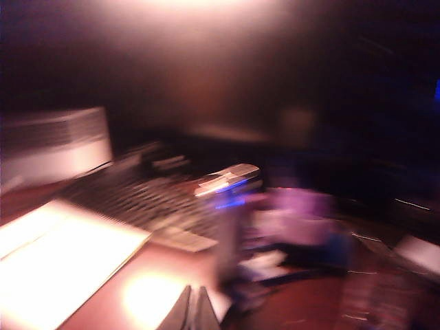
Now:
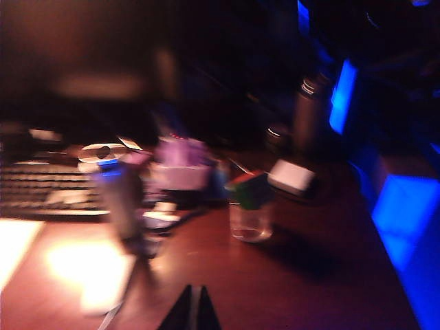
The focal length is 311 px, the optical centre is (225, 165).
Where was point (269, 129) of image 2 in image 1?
[409, 200]
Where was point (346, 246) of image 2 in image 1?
out of view
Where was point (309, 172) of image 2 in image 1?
out of view
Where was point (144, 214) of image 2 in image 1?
[249, 259]
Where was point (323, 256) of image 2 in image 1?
out of view
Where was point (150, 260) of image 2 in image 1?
[247, 313]
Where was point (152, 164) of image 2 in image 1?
[264, 210]
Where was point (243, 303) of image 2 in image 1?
out of view
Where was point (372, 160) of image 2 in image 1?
out of view
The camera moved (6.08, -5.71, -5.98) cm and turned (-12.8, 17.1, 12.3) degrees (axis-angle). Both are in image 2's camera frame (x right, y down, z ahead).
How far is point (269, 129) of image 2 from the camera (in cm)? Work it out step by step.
Same point in image 1: (409, 200)
Lens distortion: small
Without the rotation = (409, 200) rotated by (12.8, -17.1, -12.3) degrees = (297, 104)
Disparity in x = 297 − 269 = 28 px
Pixels from centre = 297 − 225 = 72 px
Depth = (focal length × move right − pixels from centre × move ahead) / disparity = (311 × 6.08 − 72 × (-5.98)) / 28 = (1890.88 − (-430.56)) / 28 = 2321.44 / 28 = 82.9 cm
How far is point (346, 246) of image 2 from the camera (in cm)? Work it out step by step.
Same point in image 1: out of view, so can't triangulate
Depth by eye ≈ 61.8 cm
